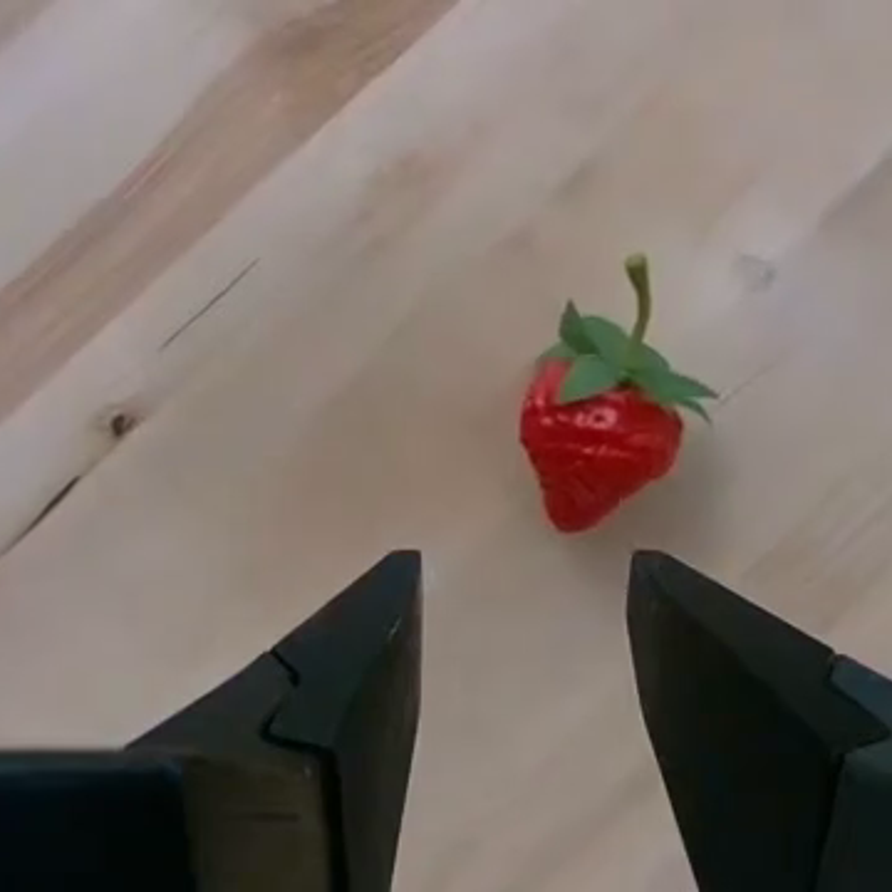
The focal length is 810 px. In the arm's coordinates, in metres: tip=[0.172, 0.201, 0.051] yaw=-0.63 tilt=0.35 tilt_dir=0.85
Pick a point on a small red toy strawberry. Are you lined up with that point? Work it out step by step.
Small red toy strawberry: pixel (603, 434)
Going straight down, the gripper lands at: (504, 542)
Offset right in the picture ≈ 0.016 m
Offset up in the picture ≈ 0.023 m
Picture right, in the arm's axes = (cos(yaw), sin(yaw)) = (cos(-0.63), sin(-0.63)) = (0.808, -0.589)
Picture up, in the arm's axes = (-sin(yaw), cos(yaw)) = (0.589, 0.808)
Move = offset right * picture right + offset up * picture up = 0.016 * (0.808, -0.589) + 0.023 * (0.589, 0.808) = (0.026, 0.009) m
Target = tip + move = (0.172, 0.201) + (0.026, 0.009) = (0.198, 0.210) m
Length of the move = sqrt(0.026^2 + 0.009^2) = 0.028 m
Lined up (within 0.02 m)? 0.028 >= 0.02, so no
